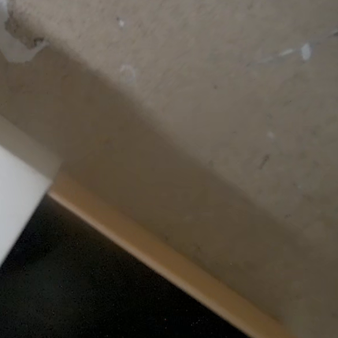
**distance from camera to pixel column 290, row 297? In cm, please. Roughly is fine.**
Maybe 13 centimeters.

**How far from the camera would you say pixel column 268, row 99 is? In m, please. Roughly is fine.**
I'd say 0.12 meters.

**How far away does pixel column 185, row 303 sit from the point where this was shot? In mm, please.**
Depth: 99 millimeters.

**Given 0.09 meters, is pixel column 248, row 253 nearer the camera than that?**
no

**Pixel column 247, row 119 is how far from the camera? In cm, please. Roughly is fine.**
12 centimeters.

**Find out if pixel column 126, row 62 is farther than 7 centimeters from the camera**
yes

